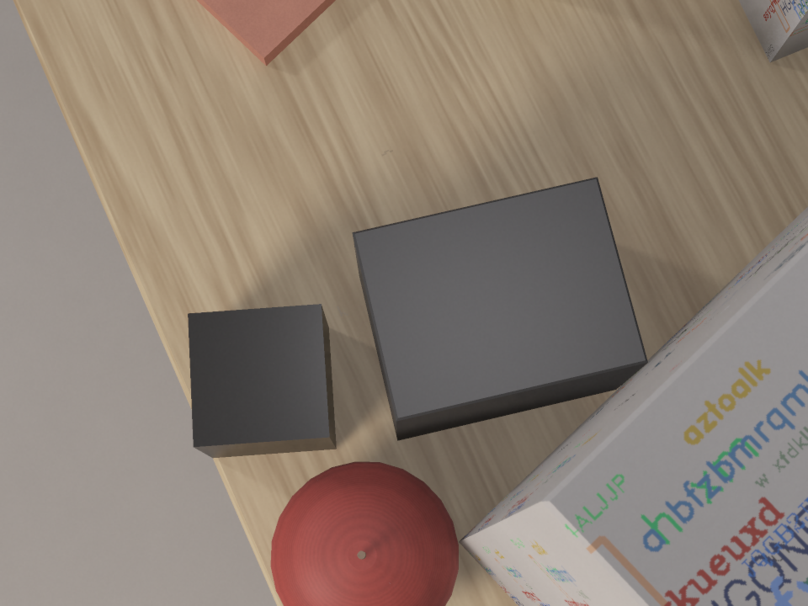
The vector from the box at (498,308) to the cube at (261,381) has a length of eight centimetres.
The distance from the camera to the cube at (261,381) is forty-five centimetres.
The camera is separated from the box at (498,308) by forty-three centimetres.
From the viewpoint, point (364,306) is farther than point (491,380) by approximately seven centimetres.
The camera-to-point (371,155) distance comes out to fifty-one centimetres.
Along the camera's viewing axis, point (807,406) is nineteen centimetres out.
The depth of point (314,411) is forty-five centimetres.
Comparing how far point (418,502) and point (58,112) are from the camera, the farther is point (58,112).
